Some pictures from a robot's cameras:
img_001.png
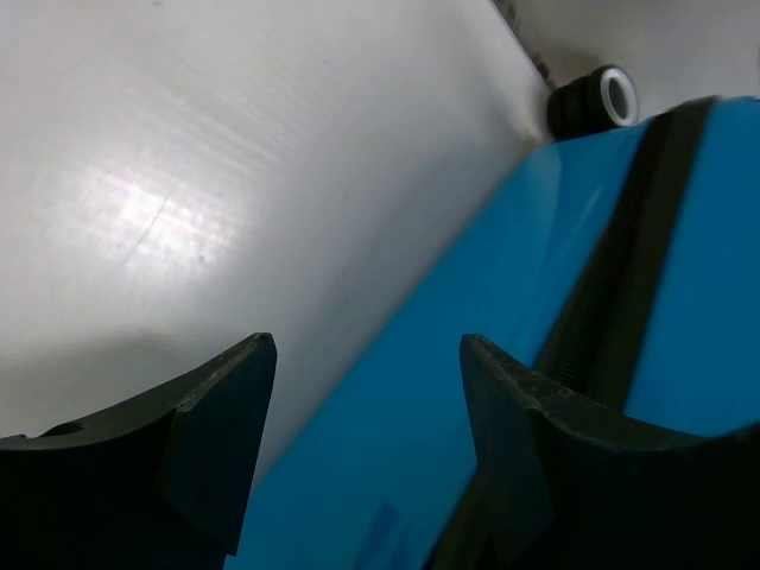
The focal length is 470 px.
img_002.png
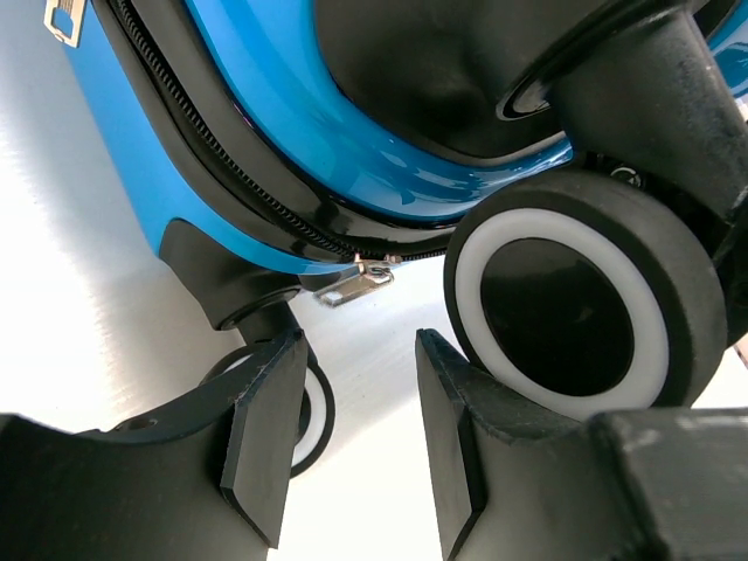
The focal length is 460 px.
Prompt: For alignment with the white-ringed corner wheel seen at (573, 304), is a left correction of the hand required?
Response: no

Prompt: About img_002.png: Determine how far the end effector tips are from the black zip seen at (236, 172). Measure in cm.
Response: 6.2

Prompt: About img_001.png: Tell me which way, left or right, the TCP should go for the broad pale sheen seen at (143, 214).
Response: left

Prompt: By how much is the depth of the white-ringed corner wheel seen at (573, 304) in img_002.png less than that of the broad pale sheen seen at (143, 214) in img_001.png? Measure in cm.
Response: 8.2

